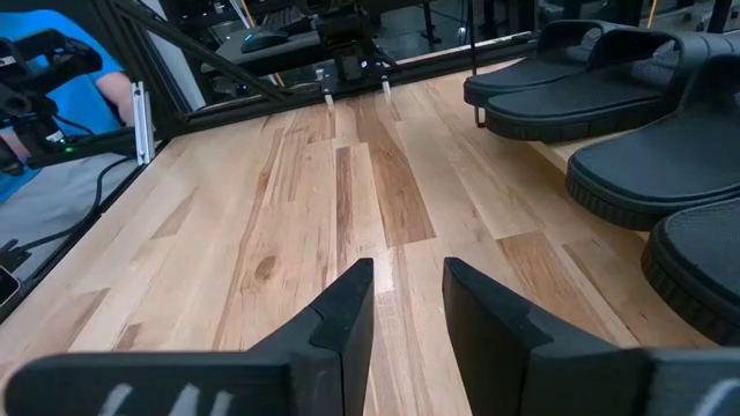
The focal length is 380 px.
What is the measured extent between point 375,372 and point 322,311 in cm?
17.9

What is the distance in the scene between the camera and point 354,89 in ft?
2.281

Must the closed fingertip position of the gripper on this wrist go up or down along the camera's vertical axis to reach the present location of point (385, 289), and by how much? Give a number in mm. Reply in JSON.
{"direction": "down", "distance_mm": 42}

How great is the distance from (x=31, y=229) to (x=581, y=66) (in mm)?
704

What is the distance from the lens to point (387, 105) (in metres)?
0.620

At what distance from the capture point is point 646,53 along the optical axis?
1.207 feet

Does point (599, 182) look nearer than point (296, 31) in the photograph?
Yes

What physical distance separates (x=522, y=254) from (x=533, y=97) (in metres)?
0.154

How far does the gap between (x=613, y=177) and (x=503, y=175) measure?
6.47 inches

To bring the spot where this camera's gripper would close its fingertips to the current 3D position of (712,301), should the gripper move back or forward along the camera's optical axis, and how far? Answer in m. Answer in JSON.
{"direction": "forward", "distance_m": 0.032}

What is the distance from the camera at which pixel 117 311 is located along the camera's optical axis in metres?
0.325

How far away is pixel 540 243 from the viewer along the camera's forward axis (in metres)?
0.292

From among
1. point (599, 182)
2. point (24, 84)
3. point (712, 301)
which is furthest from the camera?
point (24, 84)

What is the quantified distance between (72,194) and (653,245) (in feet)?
2.380

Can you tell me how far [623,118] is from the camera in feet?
0.990

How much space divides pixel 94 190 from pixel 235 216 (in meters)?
0.318

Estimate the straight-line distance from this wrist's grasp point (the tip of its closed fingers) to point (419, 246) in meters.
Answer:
0.209

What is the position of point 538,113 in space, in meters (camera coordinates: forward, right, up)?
(0.311, 0.134, 0.080)

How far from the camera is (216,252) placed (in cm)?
36.9

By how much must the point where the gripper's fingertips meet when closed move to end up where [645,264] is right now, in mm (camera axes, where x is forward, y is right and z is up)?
(66, 116, -7)

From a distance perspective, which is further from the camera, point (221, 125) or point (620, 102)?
point (221, 125)

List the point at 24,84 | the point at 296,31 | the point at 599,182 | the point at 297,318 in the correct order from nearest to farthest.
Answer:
the point at 297,318 → the point at 599,182 → the point at 24,84 → the point at 296,31

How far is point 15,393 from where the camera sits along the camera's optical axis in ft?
0.114

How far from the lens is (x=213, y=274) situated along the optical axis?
341 millimetres

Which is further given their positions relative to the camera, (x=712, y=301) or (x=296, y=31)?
(x=296, y=31)

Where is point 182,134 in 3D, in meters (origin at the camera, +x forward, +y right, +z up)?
(0.718, -0.376, 0.144)

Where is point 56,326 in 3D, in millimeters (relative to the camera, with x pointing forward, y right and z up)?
(324, -280, -103)
